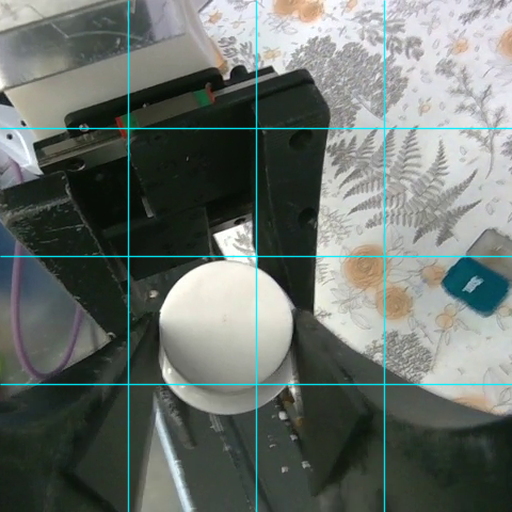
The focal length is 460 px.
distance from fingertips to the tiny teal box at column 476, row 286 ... 0.257 meters
